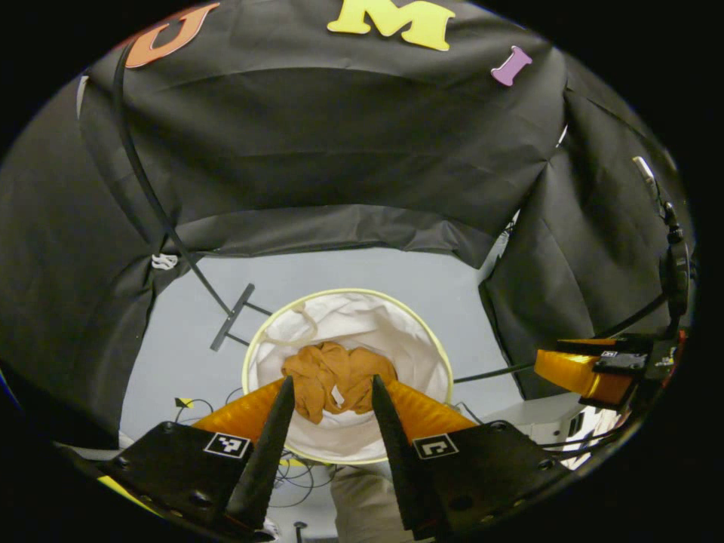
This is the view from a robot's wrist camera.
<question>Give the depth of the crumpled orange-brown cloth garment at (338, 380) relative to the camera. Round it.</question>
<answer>Around 61 cm.</answer>
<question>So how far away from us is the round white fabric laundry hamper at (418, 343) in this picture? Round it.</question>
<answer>45 cm or so.</answer>
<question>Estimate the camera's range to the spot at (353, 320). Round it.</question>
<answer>About 50 cm from the camera.</answer>
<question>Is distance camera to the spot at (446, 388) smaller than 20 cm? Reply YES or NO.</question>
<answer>NO</answer>
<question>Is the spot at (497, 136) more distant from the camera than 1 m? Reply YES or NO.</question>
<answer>NO</answer>
